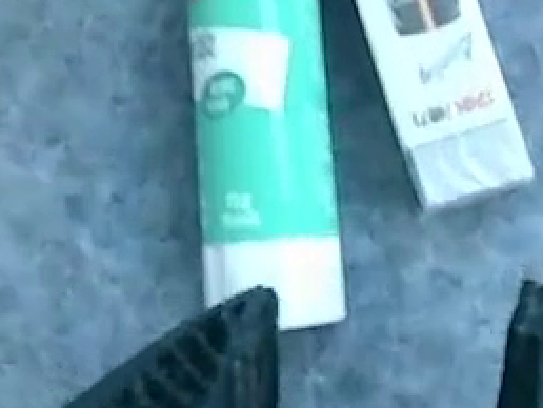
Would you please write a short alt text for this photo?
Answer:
A green and white tube and a small white printed item lie on a mottled blue-grey surface, with dark gripper fingers in the foreground.
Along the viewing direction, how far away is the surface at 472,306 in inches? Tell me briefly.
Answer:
It's 5.5 inches away.
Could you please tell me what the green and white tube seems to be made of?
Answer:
Most likely plastic
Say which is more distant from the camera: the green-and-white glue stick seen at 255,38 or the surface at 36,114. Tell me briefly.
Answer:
The surface at 36,114, it's more distant.
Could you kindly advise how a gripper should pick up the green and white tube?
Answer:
Close the jaws gently around the sides of the tube so that it doesn't roll or slip.
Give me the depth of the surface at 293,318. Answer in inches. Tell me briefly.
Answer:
Roughly 5.3 inches from the viewpoint.
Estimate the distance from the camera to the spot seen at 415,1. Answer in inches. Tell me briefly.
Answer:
I'd say 5.1 inches.
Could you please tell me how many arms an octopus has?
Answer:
An octopus has eight arms.
